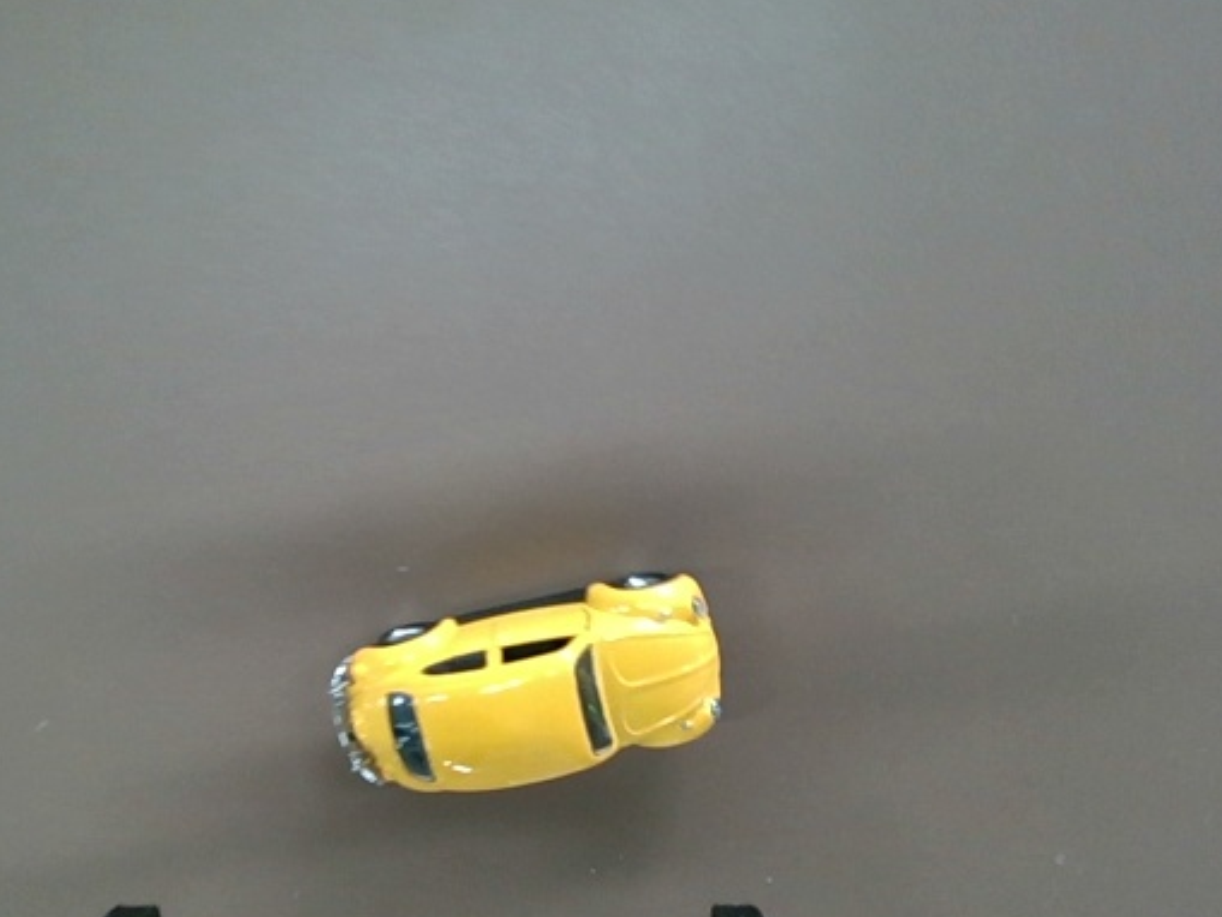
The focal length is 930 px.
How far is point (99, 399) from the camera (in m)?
0.26
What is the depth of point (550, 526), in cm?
26.4
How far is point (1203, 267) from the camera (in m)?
0.24
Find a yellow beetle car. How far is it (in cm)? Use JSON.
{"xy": [514, 692], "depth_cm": 23.8}
